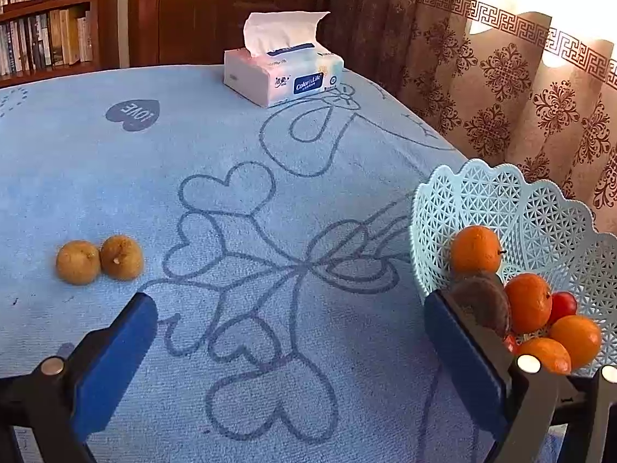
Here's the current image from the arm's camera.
What size is the tissue box located at (276,77) along its longest edge?
A) 2 inches B) 3 inches C) 10 inches D) 6 inches
Answer: D
I'd like the distance from the camera to the bookshelf.
A) 35 inches B) 50 inches C) 24 inches D) 17 inches
Answer: A
Say the depth of the pale blue lattice basket.
A) 9 inches B) 6 inches C) 5 inches
Answer: A
Along the viewing direction, how far away is the tissue box located at (276,77)?
A) 25 inches B) 14 inches
Answer: B
